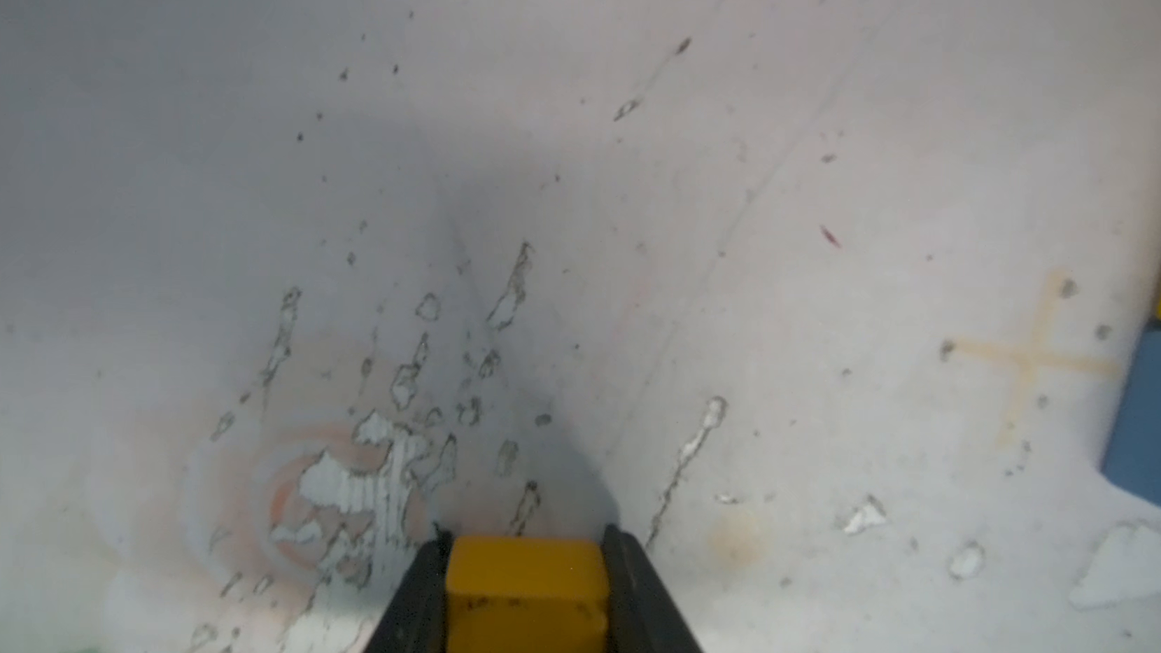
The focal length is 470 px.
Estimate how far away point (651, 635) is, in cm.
6.6
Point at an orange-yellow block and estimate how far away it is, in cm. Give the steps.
Pixel: (527, 590)
Endpoints: (447, 601), (608, 601)
Apparent span = 608 − 447 = 161 px
Real span ≈ 2.7 cm
Distance from the camera = focal length × real span ÷ apparent span = 470 × 2.7 ÷ 161 = 7.9 cm
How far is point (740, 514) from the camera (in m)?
0.093
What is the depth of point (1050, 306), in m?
0.086
